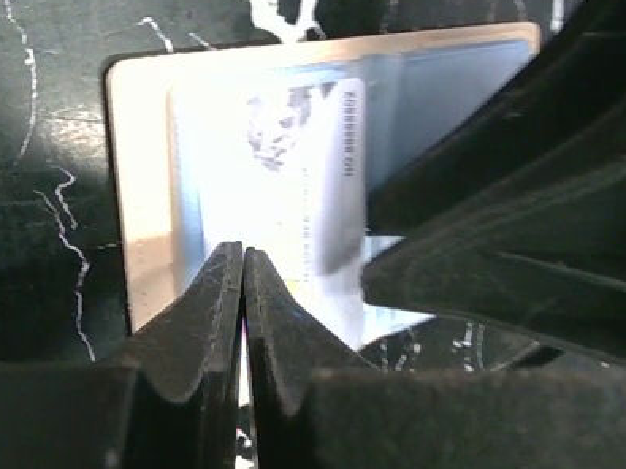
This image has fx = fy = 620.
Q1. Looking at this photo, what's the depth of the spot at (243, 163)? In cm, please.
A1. 16.1 cm

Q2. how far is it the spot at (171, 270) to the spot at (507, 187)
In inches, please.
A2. 3.4 in

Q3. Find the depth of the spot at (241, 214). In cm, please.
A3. 16.6 cm

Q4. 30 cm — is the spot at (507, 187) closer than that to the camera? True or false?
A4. True

